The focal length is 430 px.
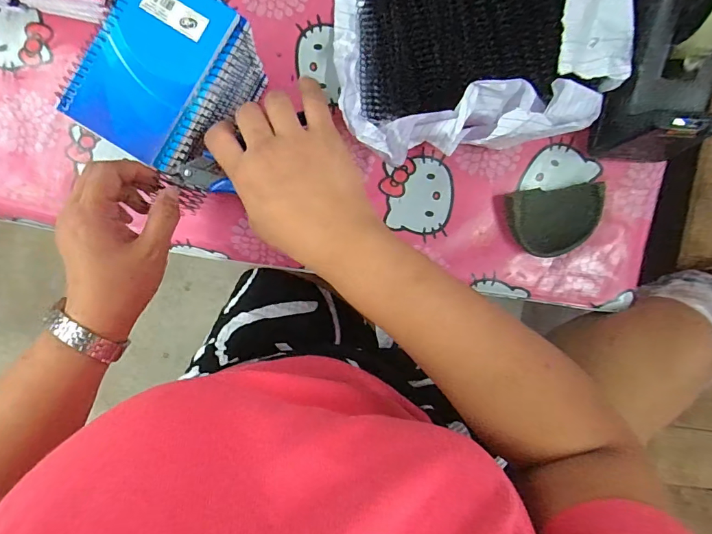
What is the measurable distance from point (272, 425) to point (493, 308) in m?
0.169

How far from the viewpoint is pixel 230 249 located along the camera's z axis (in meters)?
0.460

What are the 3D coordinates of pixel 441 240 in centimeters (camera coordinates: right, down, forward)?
(8.8, -2.7, 45.1)

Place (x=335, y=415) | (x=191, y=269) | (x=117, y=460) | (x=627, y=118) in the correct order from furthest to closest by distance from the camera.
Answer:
(x=191, y=269), (x=627, y=118), (x=335, y=415), (x=117, y=460)

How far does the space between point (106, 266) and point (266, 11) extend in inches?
11.83

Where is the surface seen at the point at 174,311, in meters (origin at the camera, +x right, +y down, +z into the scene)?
(-0.485, 0.120, 1.149)

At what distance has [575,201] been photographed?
16.66 inches

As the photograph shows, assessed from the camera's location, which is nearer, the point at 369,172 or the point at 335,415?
the point at 335,415

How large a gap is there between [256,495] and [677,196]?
87.6cm

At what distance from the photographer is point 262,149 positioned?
0.294 m

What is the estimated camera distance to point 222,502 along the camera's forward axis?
186 mm

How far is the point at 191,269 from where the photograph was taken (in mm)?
1161

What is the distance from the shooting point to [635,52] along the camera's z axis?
0.375m

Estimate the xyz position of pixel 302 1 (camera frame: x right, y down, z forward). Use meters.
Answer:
(-0.053, -0.263, 0.436)

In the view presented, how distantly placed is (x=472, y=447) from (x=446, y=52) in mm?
353

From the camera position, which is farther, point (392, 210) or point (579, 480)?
point (392, 210)

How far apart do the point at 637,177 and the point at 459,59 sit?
0.215 metres

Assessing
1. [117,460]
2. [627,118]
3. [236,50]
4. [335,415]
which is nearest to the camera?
[117,460]

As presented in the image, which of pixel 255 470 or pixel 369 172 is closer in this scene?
pixel 255 470

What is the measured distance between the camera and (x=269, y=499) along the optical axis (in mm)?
190

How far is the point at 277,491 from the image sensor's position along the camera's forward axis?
0.634 feet

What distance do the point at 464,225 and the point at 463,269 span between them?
0.149ft

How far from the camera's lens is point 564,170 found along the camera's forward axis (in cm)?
44.9
